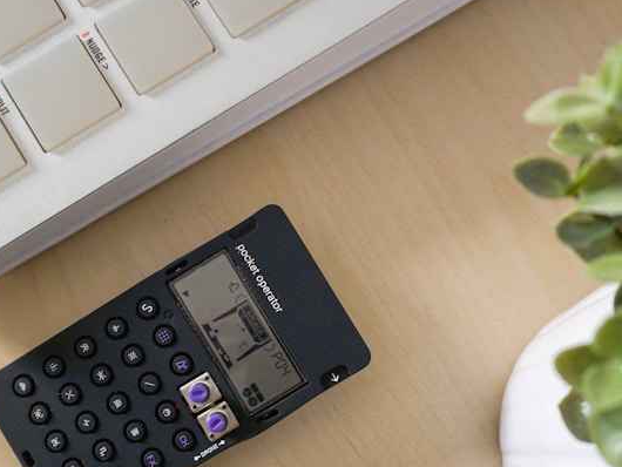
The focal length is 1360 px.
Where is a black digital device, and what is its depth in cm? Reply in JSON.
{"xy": [174, 371], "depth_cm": 42.6}
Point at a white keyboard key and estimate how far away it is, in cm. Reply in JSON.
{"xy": [61, 93], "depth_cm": 40.4}
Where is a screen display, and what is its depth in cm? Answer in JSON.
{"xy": [237, 332], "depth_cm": 42.5}
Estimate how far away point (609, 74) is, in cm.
28.7
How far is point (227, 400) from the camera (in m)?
0.423
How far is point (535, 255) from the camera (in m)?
0.438
